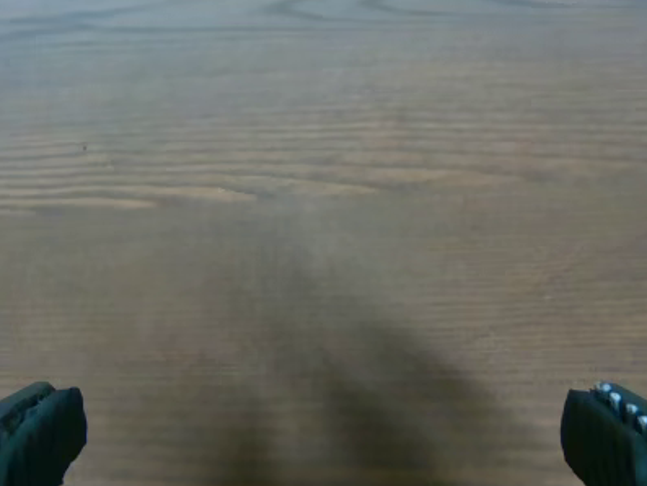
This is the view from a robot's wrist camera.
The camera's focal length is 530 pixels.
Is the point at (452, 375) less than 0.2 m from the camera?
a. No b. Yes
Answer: a
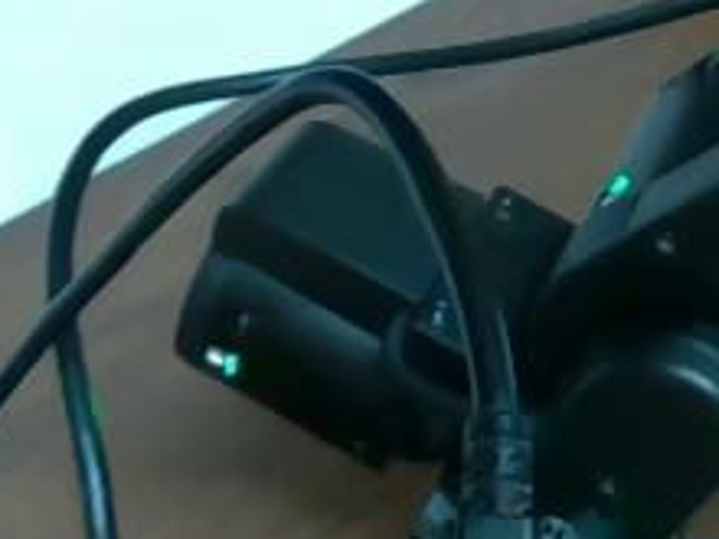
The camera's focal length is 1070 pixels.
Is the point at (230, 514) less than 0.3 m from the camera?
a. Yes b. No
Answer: b
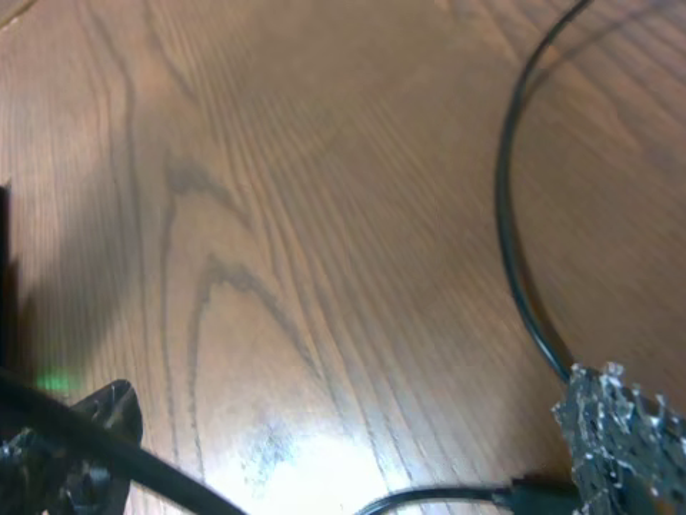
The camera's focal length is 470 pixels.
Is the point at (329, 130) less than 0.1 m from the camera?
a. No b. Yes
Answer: a
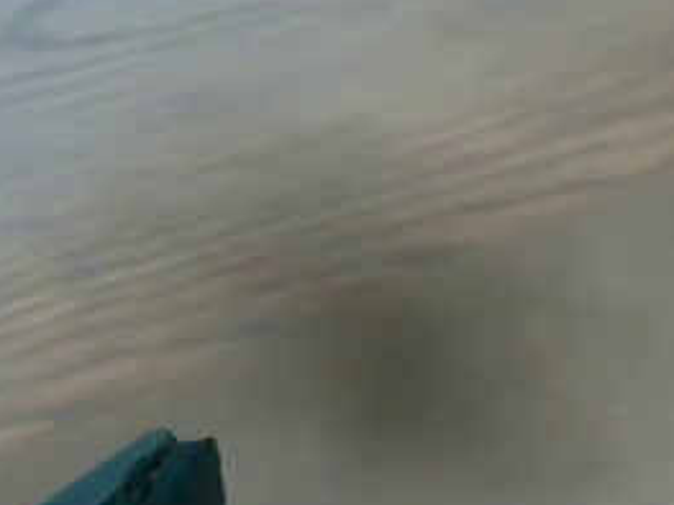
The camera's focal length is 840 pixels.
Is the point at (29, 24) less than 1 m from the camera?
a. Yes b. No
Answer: a
